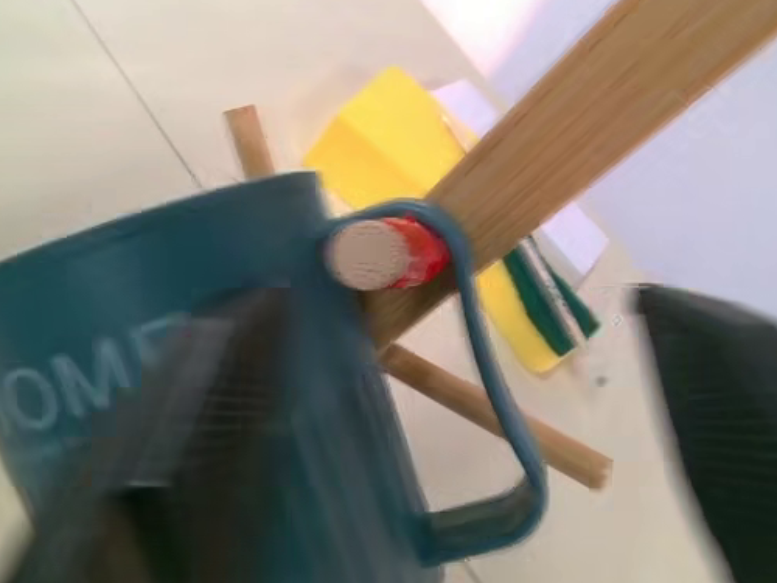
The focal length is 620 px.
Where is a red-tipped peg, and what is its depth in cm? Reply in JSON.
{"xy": [387, 254], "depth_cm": 10.8}
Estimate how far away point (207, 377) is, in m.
0.07
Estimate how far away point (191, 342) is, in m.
0.07
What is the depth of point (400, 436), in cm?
13.4
